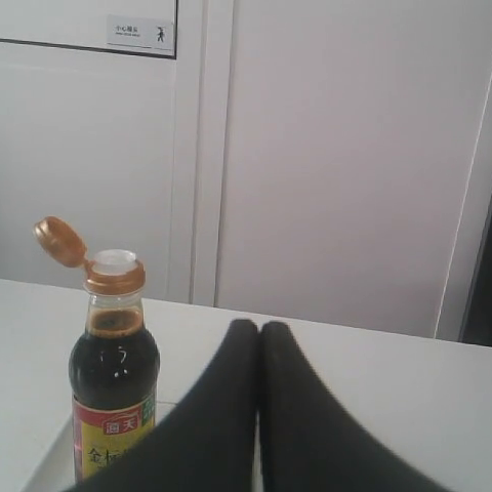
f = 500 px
If I want the fingers aimed exactly at the bottle, how do I shift them without going forward?
99 millimeters to the left and 162 millimeters down.
What is the remaining forward travel for the fingers to reach the bottle?
Approx. 199 millimeters.
